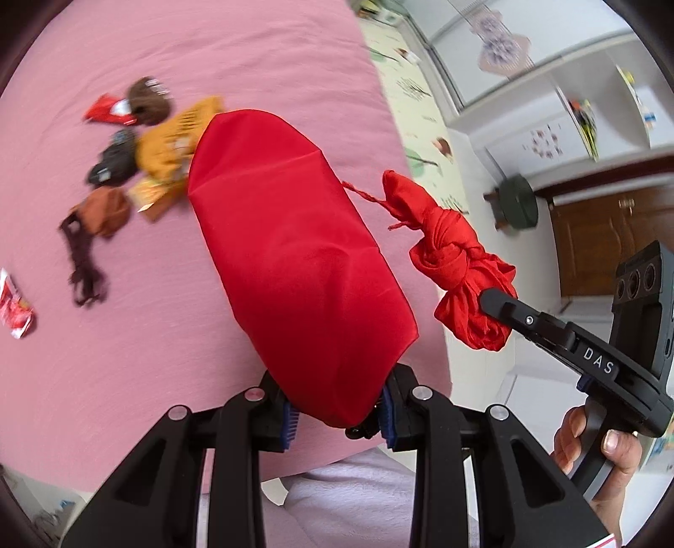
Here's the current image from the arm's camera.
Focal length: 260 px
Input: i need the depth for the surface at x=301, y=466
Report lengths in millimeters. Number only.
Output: 265
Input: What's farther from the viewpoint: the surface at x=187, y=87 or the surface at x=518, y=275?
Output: surface at x=518, y=275
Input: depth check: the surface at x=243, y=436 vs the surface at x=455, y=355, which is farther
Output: surface at x=455, y=355
